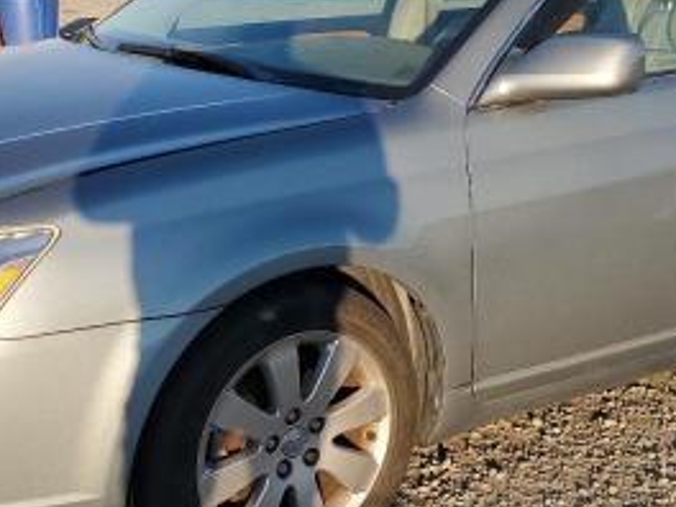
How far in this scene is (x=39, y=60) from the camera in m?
4.08

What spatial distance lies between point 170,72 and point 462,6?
2.77ft

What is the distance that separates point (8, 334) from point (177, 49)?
1468 mm

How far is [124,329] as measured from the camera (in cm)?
290

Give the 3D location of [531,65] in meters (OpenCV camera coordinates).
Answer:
(0.51, -0.49, 3.49)

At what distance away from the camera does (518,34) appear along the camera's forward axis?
3611 mm

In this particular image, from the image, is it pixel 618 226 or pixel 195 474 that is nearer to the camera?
pixel 195 474

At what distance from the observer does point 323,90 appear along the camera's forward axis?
355cm

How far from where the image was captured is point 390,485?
3455 mm

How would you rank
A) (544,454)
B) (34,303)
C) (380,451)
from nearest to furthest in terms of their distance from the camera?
(34,303) < (380,451) < (544,454)

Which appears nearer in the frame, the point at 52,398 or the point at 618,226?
the point at 52,398

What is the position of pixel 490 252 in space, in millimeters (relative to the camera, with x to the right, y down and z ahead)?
(401, -3, 3482)

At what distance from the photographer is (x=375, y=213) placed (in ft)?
10.7

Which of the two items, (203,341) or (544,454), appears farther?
(544,454)

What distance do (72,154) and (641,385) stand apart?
2487 mm

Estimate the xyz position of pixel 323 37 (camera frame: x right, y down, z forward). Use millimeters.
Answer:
(-40, -640, 3974)

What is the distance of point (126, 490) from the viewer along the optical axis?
9.86ft

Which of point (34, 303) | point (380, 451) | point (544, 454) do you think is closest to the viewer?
point (34, 303)

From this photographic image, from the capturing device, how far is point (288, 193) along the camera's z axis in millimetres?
3142

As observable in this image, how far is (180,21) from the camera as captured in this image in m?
4.37

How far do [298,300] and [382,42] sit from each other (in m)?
0.99

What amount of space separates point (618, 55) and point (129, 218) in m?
1.37

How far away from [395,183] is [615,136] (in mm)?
770
